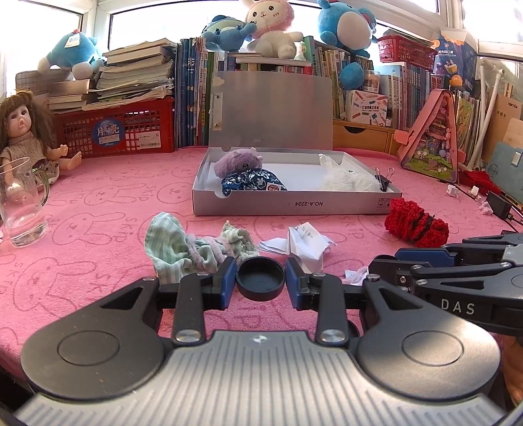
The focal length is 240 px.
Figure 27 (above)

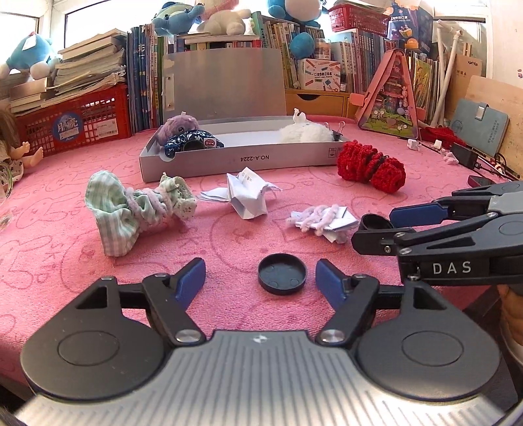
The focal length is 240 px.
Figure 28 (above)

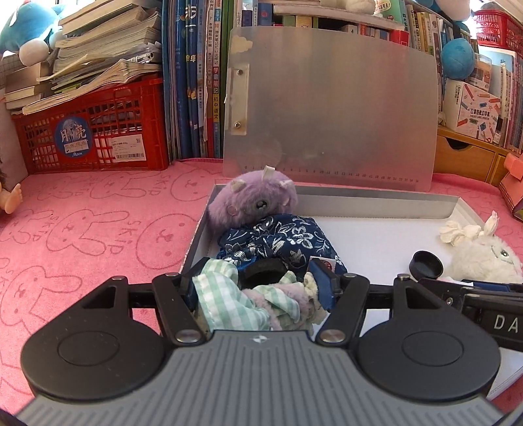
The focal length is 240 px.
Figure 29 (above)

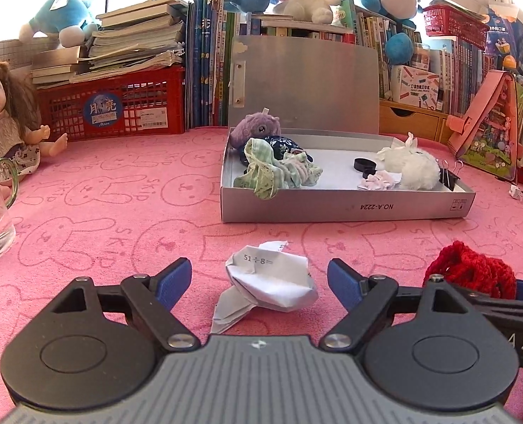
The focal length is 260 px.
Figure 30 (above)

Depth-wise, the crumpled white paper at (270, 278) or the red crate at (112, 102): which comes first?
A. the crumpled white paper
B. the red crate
A
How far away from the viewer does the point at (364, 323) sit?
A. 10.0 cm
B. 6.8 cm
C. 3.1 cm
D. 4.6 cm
B
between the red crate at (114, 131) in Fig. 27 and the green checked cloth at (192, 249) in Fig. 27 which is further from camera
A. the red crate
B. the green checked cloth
A
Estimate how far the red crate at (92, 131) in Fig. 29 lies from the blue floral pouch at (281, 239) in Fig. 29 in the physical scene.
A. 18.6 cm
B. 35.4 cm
B
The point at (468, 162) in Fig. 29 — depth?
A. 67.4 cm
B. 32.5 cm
B
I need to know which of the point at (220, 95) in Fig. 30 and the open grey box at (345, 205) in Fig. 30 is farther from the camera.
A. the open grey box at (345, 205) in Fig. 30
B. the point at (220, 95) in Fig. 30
B
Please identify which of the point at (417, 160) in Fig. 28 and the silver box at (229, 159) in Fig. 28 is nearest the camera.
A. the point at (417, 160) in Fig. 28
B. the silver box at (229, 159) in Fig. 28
B
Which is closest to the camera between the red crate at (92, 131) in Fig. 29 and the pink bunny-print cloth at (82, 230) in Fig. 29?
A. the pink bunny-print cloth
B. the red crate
A
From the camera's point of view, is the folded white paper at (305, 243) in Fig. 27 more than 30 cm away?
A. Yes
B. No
B
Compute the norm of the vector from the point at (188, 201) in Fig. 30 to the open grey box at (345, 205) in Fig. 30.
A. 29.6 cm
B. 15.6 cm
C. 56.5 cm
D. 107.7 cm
B
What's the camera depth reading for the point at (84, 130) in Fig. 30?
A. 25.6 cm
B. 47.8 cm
B
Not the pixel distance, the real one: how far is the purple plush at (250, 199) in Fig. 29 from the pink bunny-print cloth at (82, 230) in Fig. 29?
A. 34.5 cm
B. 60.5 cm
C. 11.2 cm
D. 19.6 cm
D
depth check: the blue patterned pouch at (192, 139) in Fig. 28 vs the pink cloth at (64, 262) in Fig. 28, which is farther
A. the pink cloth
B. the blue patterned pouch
B
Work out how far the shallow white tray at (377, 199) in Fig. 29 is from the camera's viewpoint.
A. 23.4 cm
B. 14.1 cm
A
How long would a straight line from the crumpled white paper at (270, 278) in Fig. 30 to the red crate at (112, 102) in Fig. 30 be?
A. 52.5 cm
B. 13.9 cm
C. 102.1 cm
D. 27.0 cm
A
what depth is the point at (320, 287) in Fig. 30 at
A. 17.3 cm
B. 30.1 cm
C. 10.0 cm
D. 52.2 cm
A
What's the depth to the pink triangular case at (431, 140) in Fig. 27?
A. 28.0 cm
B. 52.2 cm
B
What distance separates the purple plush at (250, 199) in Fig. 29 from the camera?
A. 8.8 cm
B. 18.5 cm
B
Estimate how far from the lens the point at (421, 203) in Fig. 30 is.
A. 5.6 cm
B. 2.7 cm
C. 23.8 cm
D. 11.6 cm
C
